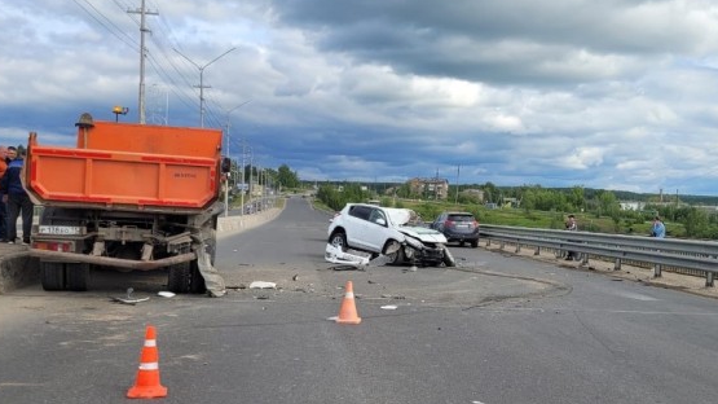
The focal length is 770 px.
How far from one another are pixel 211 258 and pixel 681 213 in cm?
6214

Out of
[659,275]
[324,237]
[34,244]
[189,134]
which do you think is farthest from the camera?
[324,237]

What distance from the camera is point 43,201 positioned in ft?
38.6

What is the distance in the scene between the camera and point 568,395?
641 centimetres

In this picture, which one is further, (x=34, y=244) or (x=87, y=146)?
(x=87, y=146)

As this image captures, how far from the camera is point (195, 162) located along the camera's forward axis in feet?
40.2

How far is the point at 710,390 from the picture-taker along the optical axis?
673 centimetres

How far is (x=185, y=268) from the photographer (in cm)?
1298

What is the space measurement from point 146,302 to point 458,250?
2117cm

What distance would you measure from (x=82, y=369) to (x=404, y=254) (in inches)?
539

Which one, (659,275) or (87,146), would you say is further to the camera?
(659,275)

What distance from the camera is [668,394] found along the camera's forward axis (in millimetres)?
6525

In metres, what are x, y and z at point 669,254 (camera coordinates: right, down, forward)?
(7.79, 1.32, 18.90)

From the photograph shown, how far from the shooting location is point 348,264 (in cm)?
2012

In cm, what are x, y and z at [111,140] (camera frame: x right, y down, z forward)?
(-446, -111, 1445)

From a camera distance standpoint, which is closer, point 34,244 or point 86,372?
point 86,372

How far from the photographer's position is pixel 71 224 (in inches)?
474

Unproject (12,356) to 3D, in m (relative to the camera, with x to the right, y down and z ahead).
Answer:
(-3.32, 1.49, 7.70)

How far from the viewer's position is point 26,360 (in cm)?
752

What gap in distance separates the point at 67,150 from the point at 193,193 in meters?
1.89

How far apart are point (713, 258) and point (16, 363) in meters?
14.8

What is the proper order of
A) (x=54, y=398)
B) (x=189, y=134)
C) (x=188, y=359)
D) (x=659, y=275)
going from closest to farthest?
1. (x=54, y=398)
2. (x=188, y=359)
3. (x=189, y=134)
4. (x=659, y=275)

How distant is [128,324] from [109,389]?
3.55m
